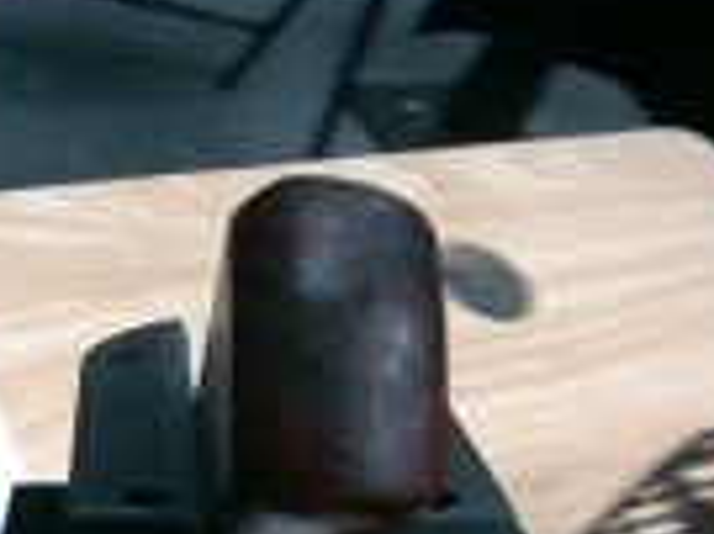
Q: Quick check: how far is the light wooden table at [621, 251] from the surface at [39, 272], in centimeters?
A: 30.6 centimetres
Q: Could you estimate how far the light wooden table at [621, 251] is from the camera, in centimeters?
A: 60.6 centimetres
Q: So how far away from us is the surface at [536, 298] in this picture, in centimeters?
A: 55.0 centimetres
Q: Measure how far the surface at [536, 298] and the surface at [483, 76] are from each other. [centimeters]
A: 117.8 centimetres
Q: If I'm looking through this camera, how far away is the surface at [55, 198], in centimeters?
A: 45.9 centimetres
